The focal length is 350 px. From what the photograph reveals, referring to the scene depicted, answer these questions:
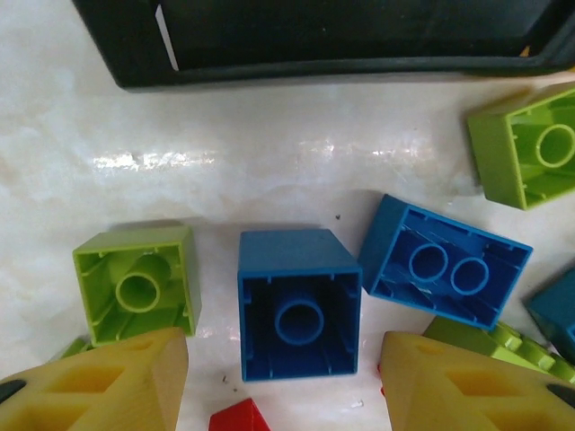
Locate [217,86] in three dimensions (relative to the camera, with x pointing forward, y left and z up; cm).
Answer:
(11.6, 2.1, 4.4)

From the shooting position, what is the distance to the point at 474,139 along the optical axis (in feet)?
0.402

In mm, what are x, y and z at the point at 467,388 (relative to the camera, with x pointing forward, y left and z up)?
(72, -38, -35)

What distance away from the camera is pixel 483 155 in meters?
0.121

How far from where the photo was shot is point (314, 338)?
10.0 centimetres

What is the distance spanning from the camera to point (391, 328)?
0.144 meters

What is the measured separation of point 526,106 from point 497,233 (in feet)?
0.173

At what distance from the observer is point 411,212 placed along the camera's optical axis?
0.120 metres

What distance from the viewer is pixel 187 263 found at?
10.9 centimetres

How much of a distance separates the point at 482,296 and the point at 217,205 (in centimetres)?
9.9

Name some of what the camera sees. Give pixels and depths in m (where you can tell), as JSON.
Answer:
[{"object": "blue brick", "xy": [299, 305]}, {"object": "counter", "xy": [269, 171], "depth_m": 0.124}, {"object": "black bin", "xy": [360, 67], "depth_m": 0.089}]

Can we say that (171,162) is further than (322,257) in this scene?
Yes

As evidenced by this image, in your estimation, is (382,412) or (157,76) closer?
(157,76)

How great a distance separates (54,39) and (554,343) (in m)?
0.213

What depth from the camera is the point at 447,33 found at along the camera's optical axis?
3.35 inches

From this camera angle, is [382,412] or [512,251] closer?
[512,251]

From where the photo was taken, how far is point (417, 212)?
111 mm

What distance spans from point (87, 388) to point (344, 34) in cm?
9.7
